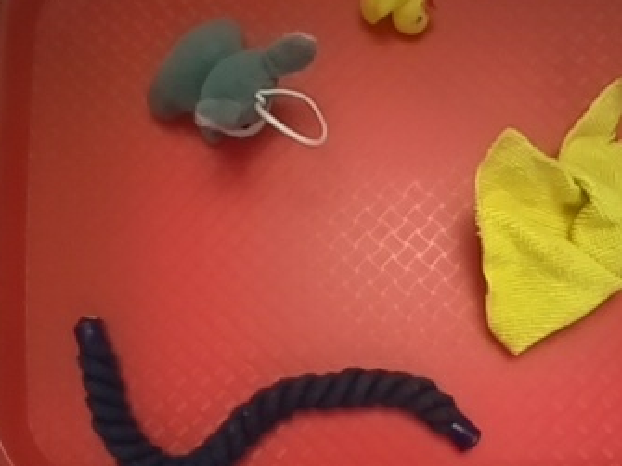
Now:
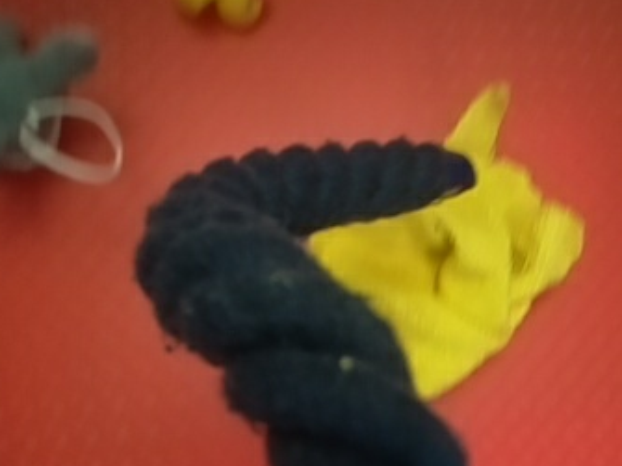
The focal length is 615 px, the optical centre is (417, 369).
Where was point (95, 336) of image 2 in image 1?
[286, 271]
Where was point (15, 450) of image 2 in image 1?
[216, 359]
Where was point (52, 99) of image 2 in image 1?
[270, 85]
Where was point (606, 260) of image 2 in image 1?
out of view
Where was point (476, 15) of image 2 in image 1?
[600, 25]
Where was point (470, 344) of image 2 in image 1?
[595, 283]
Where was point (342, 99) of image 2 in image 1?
[490, 90]
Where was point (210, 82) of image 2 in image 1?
[386, 75]
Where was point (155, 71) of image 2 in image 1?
[343, 66]
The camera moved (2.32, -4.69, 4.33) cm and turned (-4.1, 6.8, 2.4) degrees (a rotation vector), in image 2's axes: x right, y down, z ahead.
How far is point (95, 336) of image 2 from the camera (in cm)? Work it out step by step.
Same point in image 1: (286, 271)
Lens distortion: too large to triangulate
Depth by eye ≈ 21.3 cm
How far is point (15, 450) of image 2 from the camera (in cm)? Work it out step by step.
Same point in image 1: (216, 359)
Lens distortion: too large to triangulate
Depth by eye ≈ 20.9 cm
